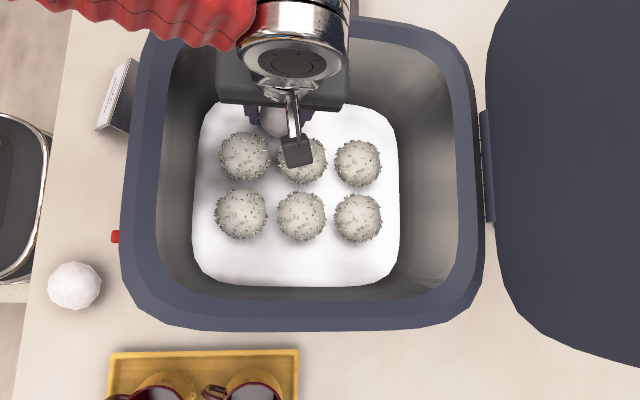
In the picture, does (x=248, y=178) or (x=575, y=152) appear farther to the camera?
(x=248, y=178)

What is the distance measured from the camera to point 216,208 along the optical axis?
0.472 m

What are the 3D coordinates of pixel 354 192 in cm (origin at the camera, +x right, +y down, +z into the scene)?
(5.1, -1.1, 53.3)

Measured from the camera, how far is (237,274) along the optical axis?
0.485m

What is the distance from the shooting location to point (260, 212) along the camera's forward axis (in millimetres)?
470

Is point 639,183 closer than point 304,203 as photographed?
Yes

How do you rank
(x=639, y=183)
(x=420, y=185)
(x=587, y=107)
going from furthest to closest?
1. (x=420, y=185)
2. (x=587, y=107)
3. (x=639, y=183)

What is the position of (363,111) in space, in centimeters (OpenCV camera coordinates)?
(6.7, -13.6, 55.3)

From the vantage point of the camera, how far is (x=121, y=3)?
18.9 cm

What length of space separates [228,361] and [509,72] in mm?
480

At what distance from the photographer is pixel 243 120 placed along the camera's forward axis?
0.524 meters

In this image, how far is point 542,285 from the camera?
303 millimetres

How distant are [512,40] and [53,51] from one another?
63.54 inches

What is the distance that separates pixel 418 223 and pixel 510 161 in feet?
0.487

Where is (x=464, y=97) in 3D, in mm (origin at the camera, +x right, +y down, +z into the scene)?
(159, -112, 396)

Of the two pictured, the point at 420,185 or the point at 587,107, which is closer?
the point at 587,107

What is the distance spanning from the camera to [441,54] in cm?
40.4

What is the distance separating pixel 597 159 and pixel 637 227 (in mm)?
55

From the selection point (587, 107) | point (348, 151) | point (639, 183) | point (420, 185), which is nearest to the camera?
point (639, 183)

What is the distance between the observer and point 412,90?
1.526 feet

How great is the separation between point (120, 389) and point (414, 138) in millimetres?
503

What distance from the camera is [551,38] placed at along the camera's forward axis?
30.8 cm

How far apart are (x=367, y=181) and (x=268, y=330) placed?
10.25 inches
